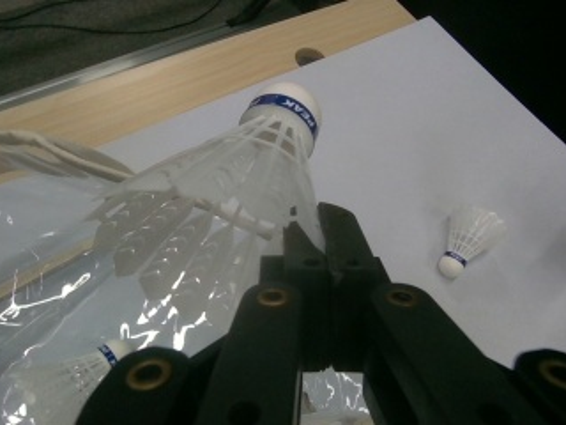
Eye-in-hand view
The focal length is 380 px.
Q1. What is the distance between the camera and pixel [478, 255], in mm? Digits only.
A1. 456

Q2. What depth would a depth sensor at the camera report for pixel [50, 252], in mm? Digits only.
A2. 337

Q3. What depth would a depth sensor at the camera report for pixel [476, 238], in mm? Digits only.
A3. 417

Q4. distance from pixel [4, 275] to pixel [374, 29], in mm? Digits only.
A4. 610

